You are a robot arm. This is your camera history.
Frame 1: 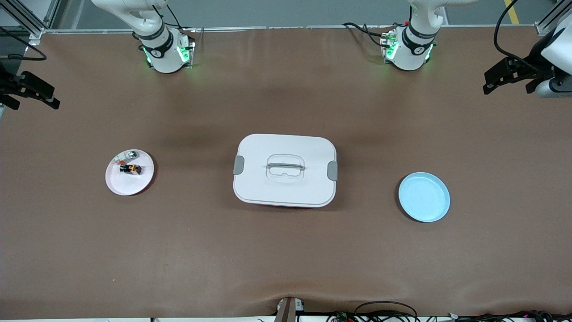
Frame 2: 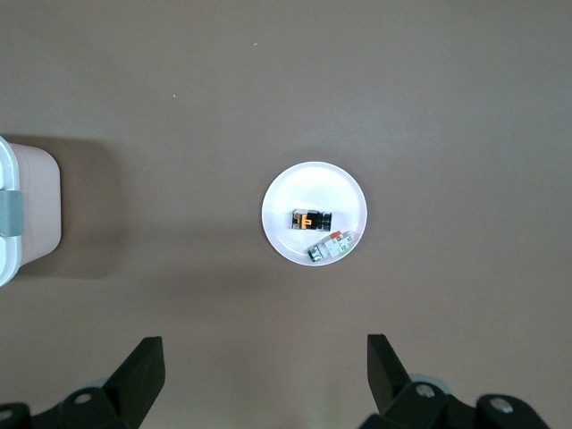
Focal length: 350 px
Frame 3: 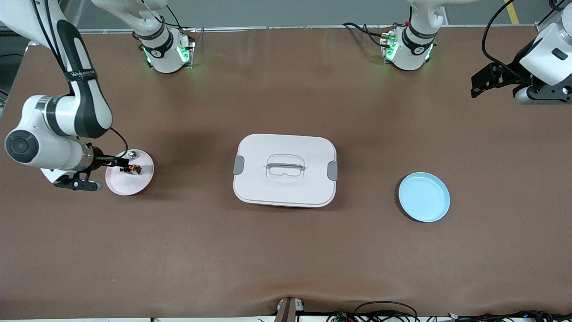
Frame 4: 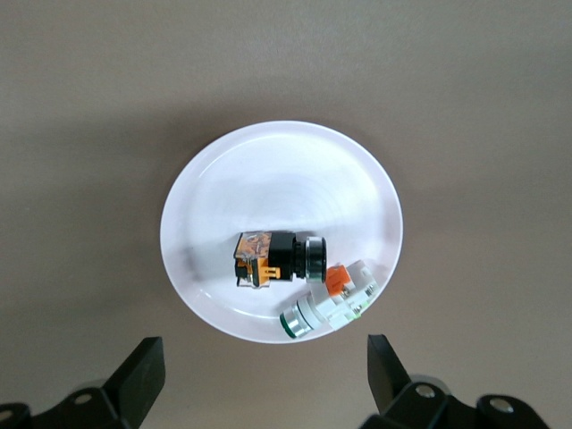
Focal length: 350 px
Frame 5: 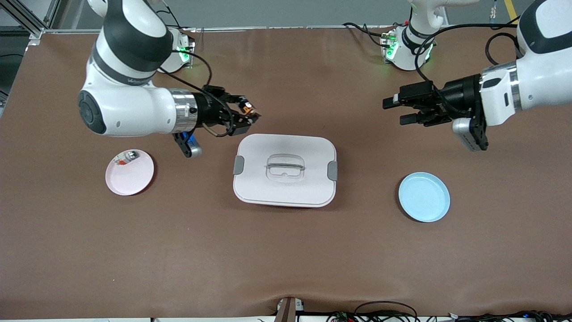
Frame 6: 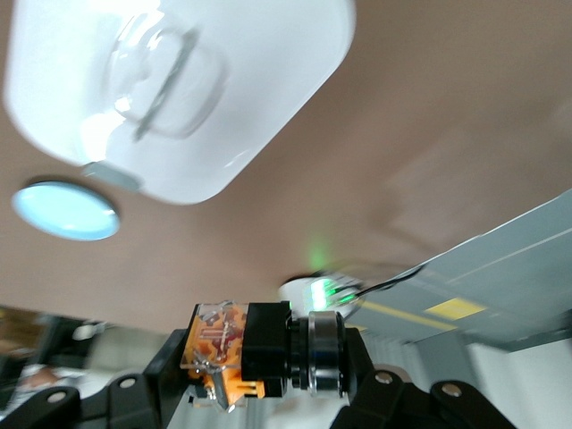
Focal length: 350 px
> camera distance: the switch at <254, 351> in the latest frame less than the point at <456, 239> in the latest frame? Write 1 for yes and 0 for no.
1
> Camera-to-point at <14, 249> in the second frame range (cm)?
49.2 cm
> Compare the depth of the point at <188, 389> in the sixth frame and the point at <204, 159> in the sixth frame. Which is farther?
the point at <204, 159> in the sixth frame
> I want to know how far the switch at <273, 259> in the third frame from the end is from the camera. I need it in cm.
24.7 cm
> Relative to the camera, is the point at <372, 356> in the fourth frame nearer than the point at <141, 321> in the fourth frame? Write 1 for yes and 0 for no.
1
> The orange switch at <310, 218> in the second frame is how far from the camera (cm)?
59.0 cm
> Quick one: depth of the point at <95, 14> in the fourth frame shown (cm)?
21.8 cm
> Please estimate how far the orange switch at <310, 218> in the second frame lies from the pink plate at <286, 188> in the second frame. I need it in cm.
7.3 cm
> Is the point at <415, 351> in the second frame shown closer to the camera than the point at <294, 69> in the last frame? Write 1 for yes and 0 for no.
0
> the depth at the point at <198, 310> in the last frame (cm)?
15.3 cm
